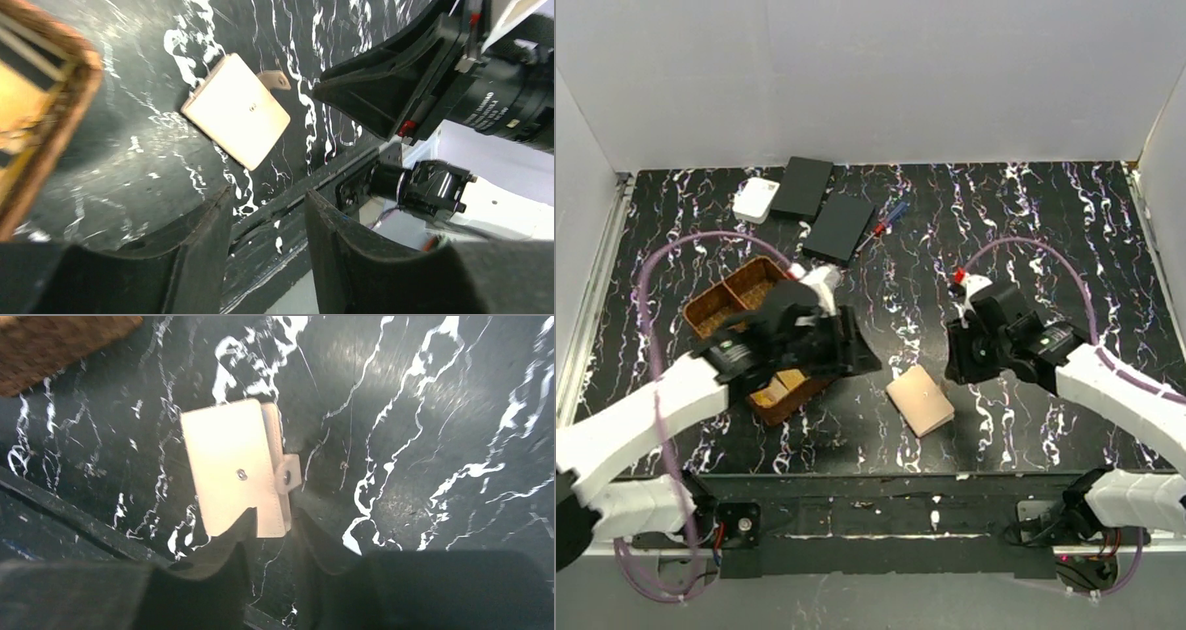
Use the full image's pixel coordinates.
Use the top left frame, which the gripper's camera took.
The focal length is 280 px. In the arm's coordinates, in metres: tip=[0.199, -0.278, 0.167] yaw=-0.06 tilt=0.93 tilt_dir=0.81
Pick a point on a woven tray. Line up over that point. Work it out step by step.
Woven tray: pixel (65, 124)
Spot straight below the gripper: (160, 151)
Gap right in the image ≈ -0.075 m
Gap up in the image ≈ 0.036 m
Image right, in the arm's axes = (cos(yaw), sin(yaw)) = (cos(-0.06), sin(-0.06)) = (0.998, -0.060)
Image up, in the arm's axes = (-sin(yaw), cos(yaw)) = (0.060, 0.998)
Move = gap right * image right + gap up * image up = -0.075 * (0.998, -0.060) + 0.036 * (0.060, 0.998) = (-0.073, 0.040) m
New position = tip + move = (0.199, -0.278) + (-0.073, 0.040) = (0.126, -0.238) m
Distance to move = sqrt((-0.073)^2 + 0.040^2) = 0.083 m
Already lined up (within 0.02 m)? 0.083 >= 0.02, so no
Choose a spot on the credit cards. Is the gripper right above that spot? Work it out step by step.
Credit cards: pixel (13, 98)
Spot straight below the gripper: (160, 151)
Gap right in the image ≈ -0.096 m
Gap up in the image ≈ 0.049 m
Image right, in the arm's axes = (cos(yaw), sin(yaw)) = (cos(-0.06), sin(-0.06)) = (0.998, -0.060)
Image up, in the arm's axes = (-sin(yaw), cos(yaw)) = (0.060, 0.998)
Move = gap right * image right + gap up * image up = -0.096 * (0.998, -0.060) + 0.049 * (0.060, 0.998) = (-0.093, 0.055) m
New position = tip + move = (0.199, -0.278) + (-0.093, 0.055) = (0.106, -0.223) m
Distance to move = sqrt((-0.093)^2 + 0.055^2) = 0.108 m
Lined up (within 0.02 m)? 0.108 >= 0.02, so no
